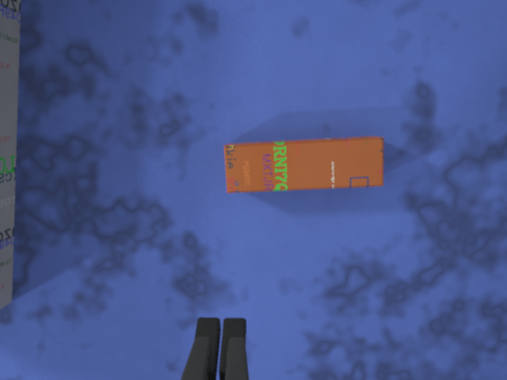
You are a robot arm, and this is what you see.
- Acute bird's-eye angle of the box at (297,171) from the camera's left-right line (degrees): 3°
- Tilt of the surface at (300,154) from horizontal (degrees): 0°
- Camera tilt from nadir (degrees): 11°
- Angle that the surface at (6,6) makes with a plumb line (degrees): 0°
